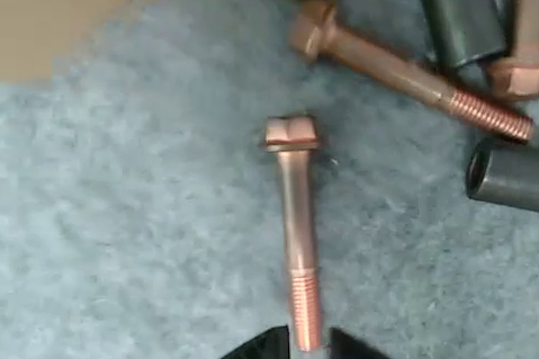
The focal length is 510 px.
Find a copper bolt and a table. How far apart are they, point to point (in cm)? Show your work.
Copper bolt: at (296, 226), depth ~ 15.4 cm
Table: at (120, 244), depth ~ 16.9 cm
Gap in the image plane ~ 5.9 cm
Depth gap = 16.9 - 15.4 = 1.5 cm
Distance = sqrt(gap in the image plane**2 + depth gap**2) = sqrt(5.9**2 + 1.5**2) = 6.1 cm
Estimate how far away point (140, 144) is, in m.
0.162
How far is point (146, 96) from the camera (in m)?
0.158
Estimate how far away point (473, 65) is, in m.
0.150
